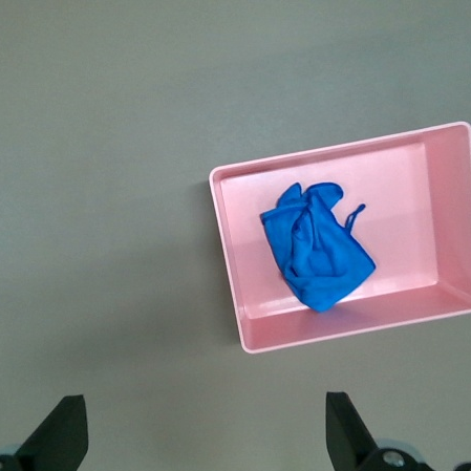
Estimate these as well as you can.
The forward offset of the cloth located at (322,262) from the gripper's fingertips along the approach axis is 422 mm.
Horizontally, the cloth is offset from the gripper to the right.
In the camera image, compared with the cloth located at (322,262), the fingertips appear lower.
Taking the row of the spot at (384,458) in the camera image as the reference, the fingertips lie above it.
